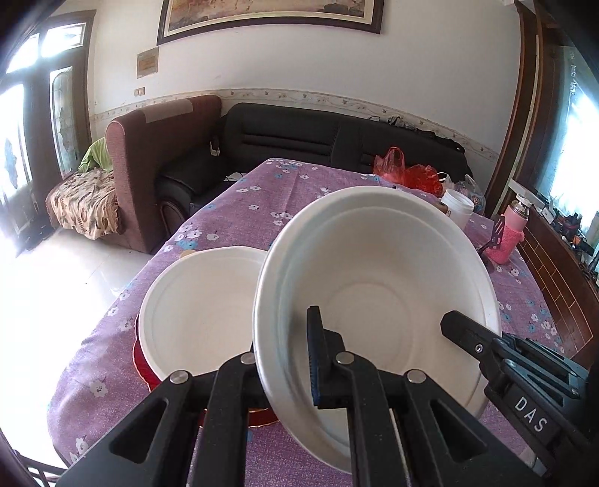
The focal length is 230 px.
How far is pixel (427, 184) beyond the red plate @ (144, 369) as seen from the camera? Round it.
Estimated 94cm.
what's the real distance the red plate @ (144, 369) to pixel (368, 157)
Round it.
roughly 149cm
What's the distance from my viewpoint to pixel (336, 176)? Round it.
About 65cm from the camera.
Calculate the distance from pixel (435, 229) to pixel (158, 131). Round it.
Estimated: 140cm.
Which lies at the greater depth: pixel (435, 229) or pixel (158, 131)?
My answer is pixel (158, 131).
Tell me the distance from the camera to pixel (368, 157). Round it.
Depth: 133cm.
Report the depth value at pixel (107, 272). Round it.
I'd estimate 116cm.
How far from the camera would you say pixel (251, 279) is? Round it.
The camera is 23cm from pixel (251, 279).
